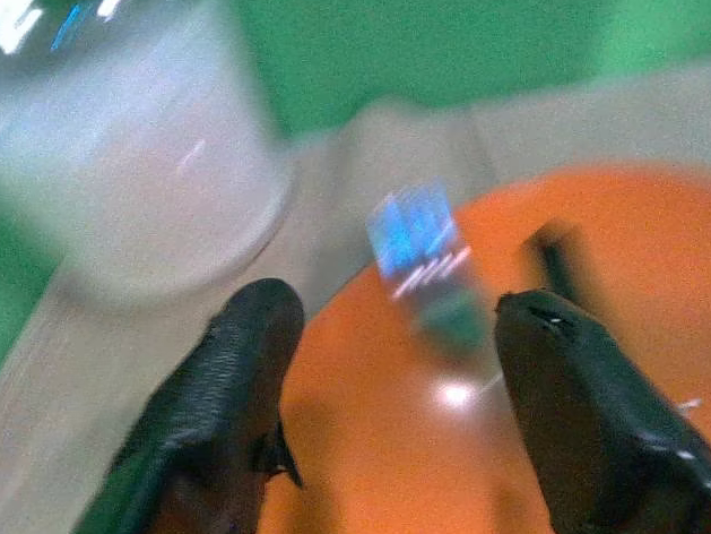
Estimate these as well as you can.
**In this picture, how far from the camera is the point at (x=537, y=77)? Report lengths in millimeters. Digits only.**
246

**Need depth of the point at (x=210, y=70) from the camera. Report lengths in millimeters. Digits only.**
167

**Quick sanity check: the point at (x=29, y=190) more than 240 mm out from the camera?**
no

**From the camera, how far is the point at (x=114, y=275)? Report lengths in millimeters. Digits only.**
180

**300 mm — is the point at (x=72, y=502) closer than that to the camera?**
yes

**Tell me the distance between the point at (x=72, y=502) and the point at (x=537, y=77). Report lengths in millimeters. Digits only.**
286

